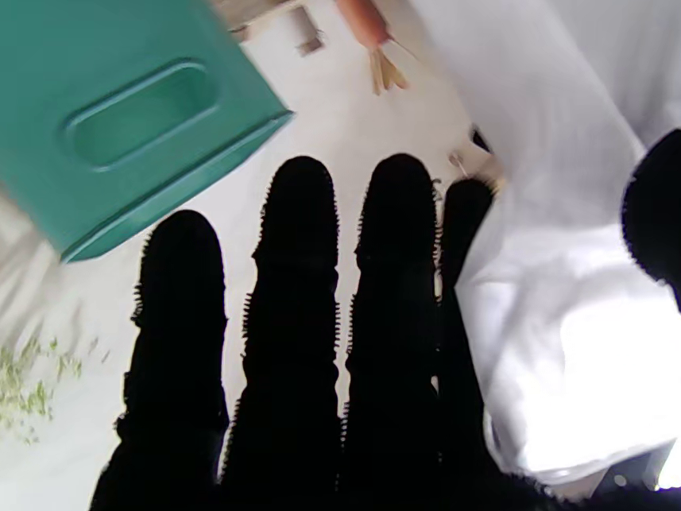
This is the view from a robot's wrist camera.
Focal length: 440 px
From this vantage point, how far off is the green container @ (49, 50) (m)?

About 0.221 m.

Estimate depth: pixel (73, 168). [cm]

About 22.4 cm.

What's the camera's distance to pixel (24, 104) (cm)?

About 22.0 cm.

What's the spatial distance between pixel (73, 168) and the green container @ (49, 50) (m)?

About 0.057 m.

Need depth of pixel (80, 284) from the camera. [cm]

About 56.7 cm.

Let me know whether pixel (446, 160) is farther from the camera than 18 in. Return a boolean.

True

